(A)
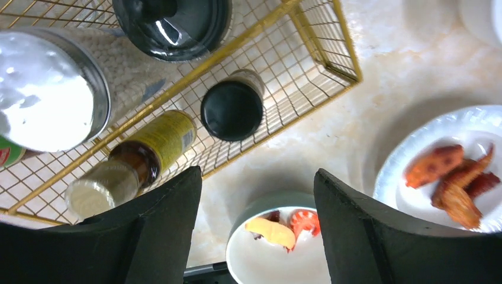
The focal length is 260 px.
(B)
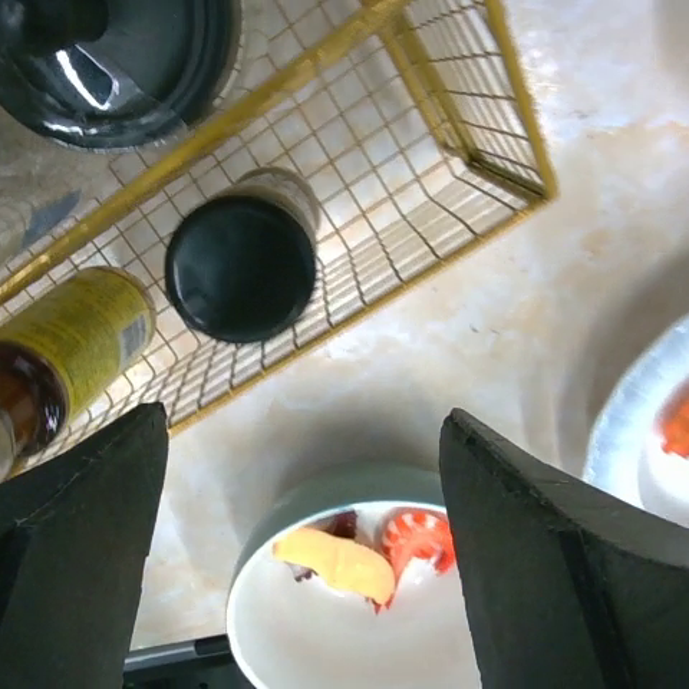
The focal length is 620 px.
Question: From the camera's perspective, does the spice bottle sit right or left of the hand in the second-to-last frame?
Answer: left

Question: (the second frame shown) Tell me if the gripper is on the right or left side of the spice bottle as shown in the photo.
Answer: right

